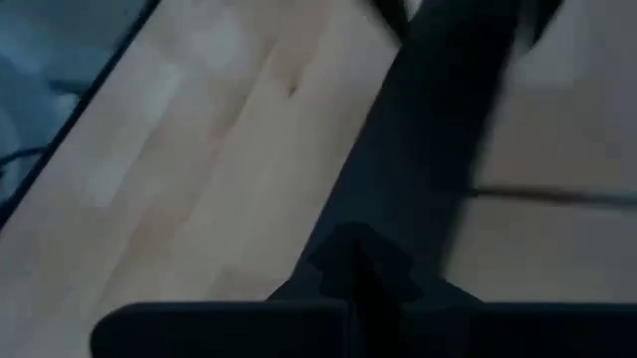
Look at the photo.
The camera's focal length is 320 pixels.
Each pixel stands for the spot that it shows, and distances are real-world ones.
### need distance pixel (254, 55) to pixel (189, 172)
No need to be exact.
13 centimeters

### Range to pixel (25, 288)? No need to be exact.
25 centimeters

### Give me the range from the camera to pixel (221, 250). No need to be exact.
21 centimeters

